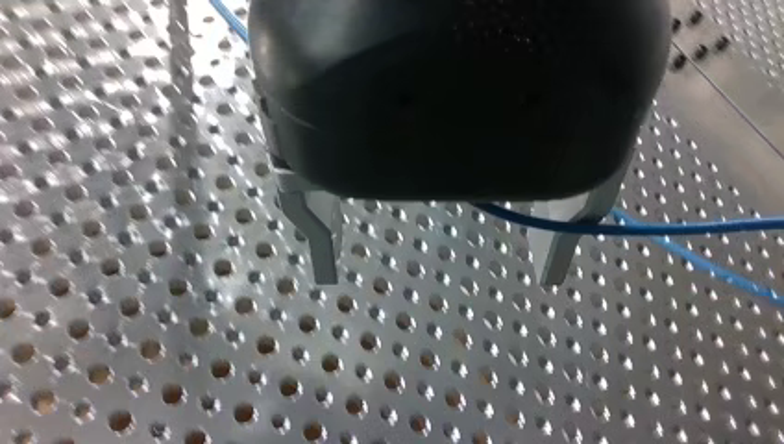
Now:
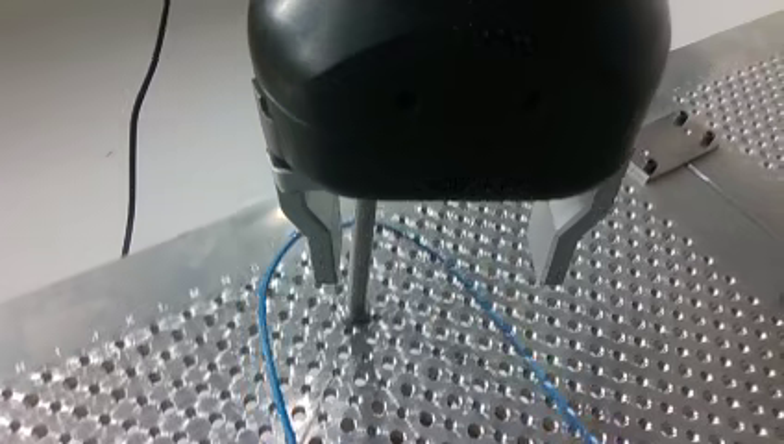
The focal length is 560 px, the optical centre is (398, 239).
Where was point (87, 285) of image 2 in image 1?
out of view
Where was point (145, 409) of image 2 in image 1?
out of view
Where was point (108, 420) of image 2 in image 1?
out of view
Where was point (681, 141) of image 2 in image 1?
out of view
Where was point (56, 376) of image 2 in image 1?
out of view
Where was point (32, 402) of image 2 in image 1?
out of view
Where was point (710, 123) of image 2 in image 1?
out of view
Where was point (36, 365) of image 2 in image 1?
out of view
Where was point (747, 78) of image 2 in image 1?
out of view
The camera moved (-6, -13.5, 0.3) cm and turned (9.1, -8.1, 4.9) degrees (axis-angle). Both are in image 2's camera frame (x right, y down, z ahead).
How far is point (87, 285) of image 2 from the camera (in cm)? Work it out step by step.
In image 1: out of view, so can't triangulate
Depth ≈ 35.4 cm
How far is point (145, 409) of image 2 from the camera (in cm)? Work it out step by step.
In image 1: out of view, so can't triangulate
Depth ≈ 31.1 cm
